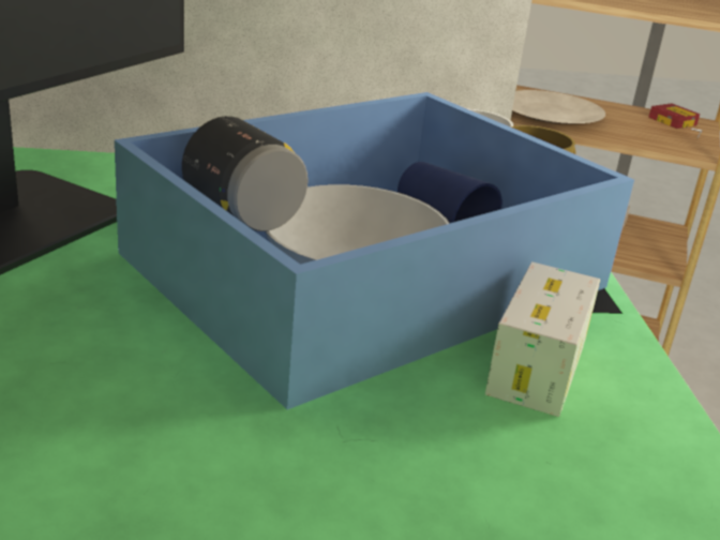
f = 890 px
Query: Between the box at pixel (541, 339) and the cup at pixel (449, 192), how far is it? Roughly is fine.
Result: Roughly 29 cm.
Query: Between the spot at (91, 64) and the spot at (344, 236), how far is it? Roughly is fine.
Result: Roughly 33 cm.
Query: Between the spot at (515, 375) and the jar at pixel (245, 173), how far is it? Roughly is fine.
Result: Roughly 29 cm.
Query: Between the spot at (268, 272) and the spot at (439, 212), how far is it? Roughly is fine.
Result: Roughly 32 cm.
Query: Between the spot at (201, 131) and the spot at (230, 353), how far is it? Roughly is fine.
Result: Roughly 23 cm.
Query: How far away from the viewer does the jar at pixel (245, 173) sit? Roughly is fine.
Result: Roughly 78 cm.
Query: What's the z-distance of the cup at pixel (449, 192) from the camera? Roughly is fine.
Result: Roughly 94 cm.
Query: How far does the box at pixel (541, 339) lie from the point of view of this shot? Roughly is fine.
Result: Roughly 69 cm.
